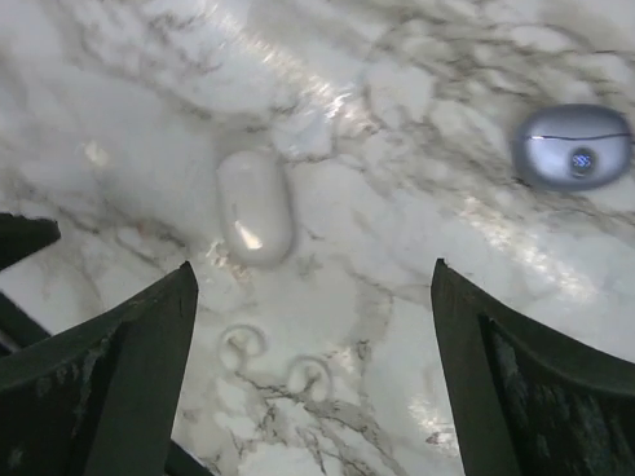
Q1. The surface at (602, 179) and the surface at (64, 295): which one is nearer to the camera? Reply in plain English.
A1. Looks like the surface at (602, 179).

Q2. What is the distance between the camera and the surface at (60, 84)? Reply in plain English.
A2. That's 31.4 centimetres.

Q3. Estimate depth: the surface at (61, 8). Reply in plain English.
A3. The depth is 31.0 centimetres.

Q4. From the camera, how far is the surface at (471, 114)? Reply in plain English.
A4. The depth is 29.2 centimetres.

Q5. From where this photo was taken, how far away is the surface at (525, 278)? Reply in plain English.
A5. Roughly 29.8 centimetres from the viewpoint.

